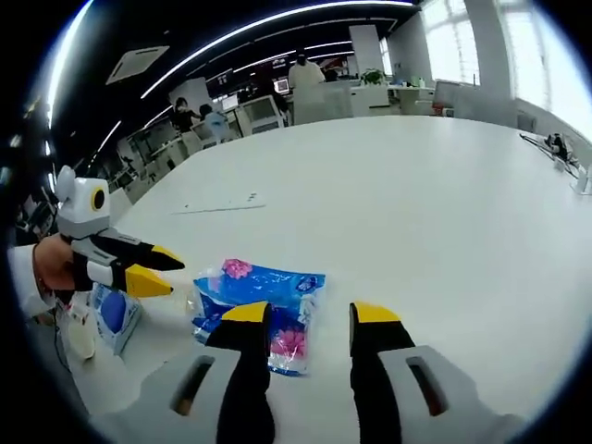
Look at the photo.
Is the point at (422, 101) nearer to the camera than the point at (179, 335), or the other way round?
point at (179, 335)
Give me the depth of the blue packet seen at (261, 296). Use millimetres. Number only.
189
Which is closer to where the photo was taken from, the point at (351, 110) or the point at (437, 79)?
point at (351, 110)
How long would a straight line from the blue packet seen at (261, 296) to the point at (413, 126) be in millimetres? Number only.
670
